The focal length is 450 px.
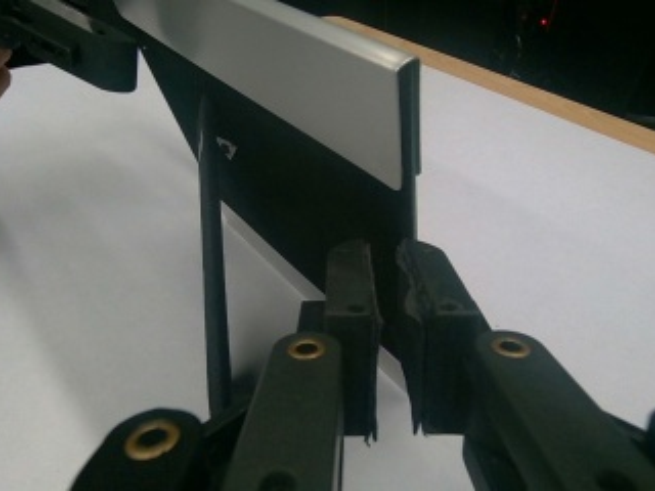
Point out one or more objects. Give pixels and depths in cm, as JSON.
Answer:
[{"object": "white bench", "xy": [578, 254], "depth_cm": 26.4}]

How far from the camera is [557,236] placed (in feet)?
0.907

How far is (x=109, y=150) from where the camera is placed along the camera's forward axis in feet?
1.115

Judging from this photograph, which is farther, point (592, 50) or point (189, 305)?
point (592, 50)

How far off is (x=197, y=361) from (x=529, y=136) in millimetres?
318

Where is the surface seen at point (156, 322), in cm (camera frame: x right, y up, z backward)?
(-8.5, -3.8, -22.4)

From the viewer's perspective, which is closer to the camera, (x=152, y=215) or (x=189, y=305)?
(x=189, y=305)

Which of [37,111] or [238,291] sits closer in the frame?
[238,291]

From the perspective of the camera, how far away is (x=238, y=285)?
24.3 cm

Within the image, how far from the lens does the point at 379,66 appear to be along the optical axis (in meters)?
0.077

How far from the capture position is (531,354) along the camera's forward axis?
0.211 feet

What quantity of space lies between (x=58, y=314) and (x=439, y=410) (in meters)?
0.215

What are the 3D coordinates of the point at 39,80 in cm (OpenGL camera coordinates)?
(-26.6, 15.3, -42.1)

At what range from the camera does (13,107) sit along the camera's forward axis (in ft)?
1.256

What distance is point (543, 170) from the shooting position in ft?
1.084

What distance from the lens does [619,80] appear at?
4.774 feet

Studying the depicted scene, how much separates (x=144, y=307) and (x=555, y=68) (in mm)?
1839

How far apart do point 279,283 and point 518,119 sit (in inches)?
10.99
